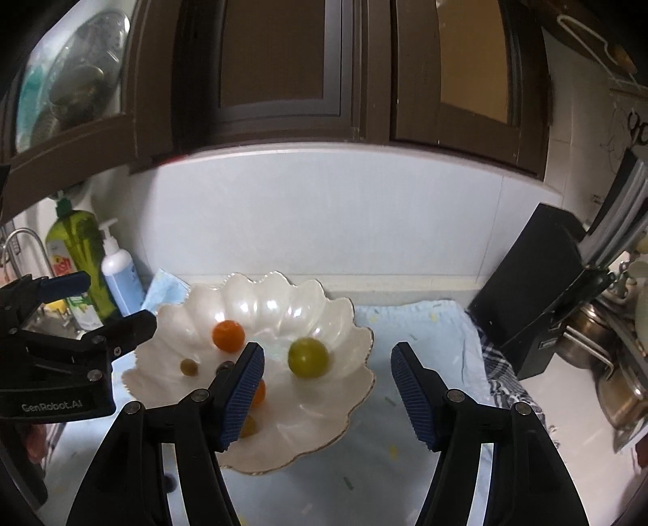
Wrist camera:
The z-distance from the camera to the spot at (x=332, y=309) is 31.9 centimetres.
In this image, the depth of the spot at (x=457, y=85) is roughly 27.9 centimetres.
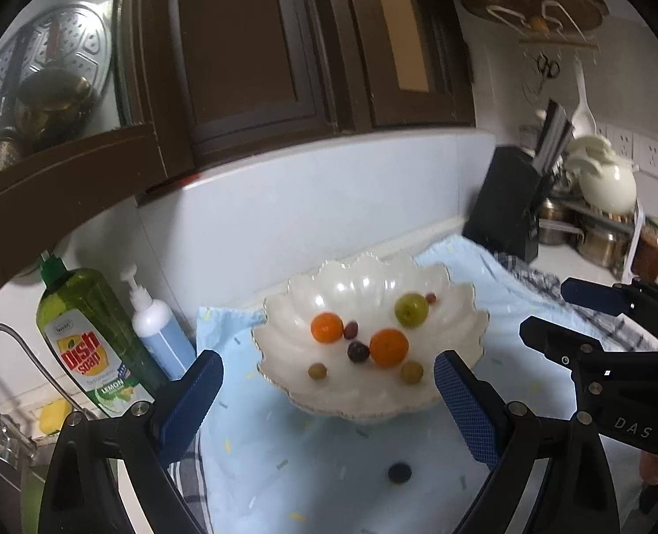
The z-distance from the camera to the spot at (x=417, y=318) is 34.4 centimetres.
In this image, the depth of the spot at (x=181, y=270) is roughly 33.7 centimetres.
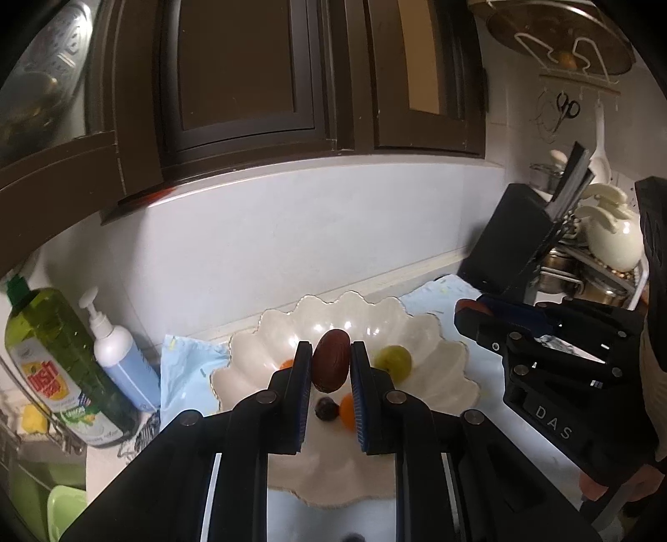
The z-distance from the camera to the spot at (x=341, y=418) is 24.2 centimetres.
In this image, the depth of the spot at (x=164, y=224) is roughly 24.1 centimetres.
